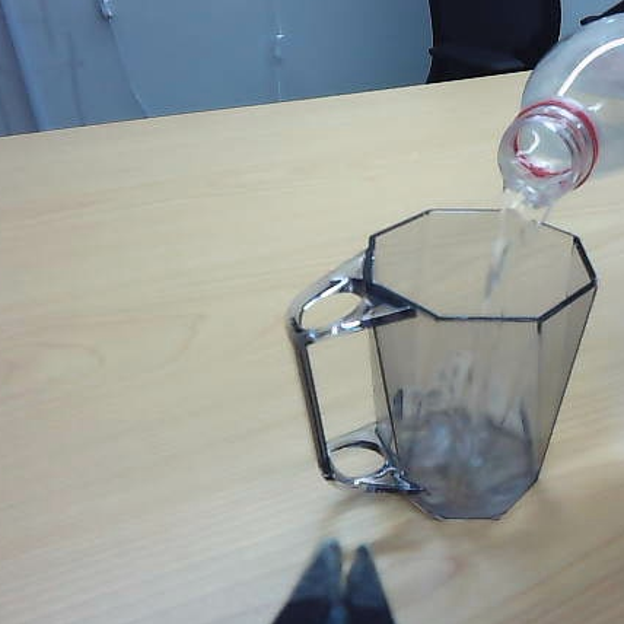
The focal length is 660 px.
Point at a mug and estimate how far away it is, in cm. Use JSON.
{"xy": [474, 353], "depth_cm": 20.9}
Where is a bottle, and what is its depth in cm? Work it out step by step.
Position in the image: (597, 114)
Opposite edges: (553, 48), (618, 168)
Apparent size = √((618 - 553)² + (168 - 48)²) = 136 px
Real size ≈ 5.0 cm
Depth = focal length × real size / apparent size = 660 × 5.0 / 136 = 24.3 cm
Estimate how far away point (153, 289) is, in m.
0.402
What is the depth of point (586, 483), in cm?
27.9
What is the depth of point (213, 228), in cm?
46.9
